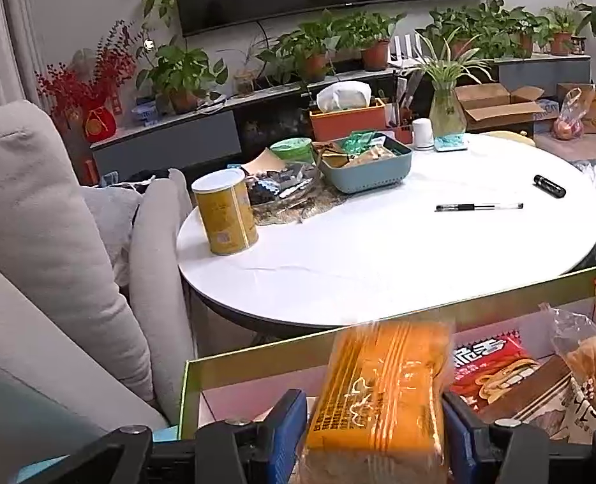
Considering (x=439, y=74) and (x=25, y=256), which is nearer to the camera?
(x=25, y=256)

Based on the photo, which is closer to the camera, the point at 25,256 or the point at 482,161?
the point at 25,256

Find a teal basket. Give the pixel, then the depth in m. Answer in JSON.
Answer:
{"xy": [364, 169], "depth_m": 0.838}

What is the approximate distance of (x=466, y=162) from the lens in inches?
36.06

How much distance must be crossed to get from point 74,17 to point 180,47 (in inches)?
21.96

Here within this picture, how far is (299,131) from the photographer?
219.0cm

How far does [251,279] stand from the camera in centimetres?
66.8

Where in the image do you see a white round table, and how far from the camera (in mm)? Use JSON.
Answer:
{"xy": [401, 272], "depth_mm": 604}

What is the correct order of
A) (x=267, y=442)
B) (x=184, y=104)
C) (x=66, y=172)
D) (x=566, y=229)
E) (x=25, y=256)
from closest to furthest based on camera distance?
(x=267, y=442), (x=25, y=256), (x=66, y=172), (x=566, y=229), (x=184, y=104)

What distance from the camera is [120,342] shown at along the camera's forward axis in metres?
0.46

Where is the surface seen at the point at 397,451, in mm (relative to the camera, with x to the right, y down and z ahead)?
(26, 56, 116)

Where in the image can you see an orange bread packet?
(376, 391)

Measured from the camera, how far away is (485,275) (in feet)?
1.84

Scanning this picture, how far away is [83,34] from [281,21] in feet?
3.12

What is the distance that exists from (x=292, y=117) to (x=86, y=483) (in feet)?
7.15

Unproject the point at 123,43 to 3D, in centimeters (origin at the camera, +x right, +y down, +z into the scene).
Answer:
(-82.0, -91.4, 196.5)

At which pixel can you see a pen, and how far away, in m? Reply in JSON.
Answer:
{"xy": [480, 207], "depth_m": 0.723}

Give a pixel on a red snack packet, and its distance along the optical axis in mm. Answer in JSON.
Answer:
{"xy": [489, 366], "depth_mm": 229}

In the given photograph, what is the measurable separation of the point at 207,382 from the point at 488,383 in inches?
6.23

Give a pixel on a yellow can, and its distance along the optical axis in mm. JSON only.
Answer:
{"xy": [224, 214], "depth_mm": 723}

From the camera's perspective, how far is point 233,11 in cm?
205.4

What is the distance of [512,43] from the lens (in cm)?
213.8

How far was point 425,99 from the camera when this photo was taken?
108.0cm
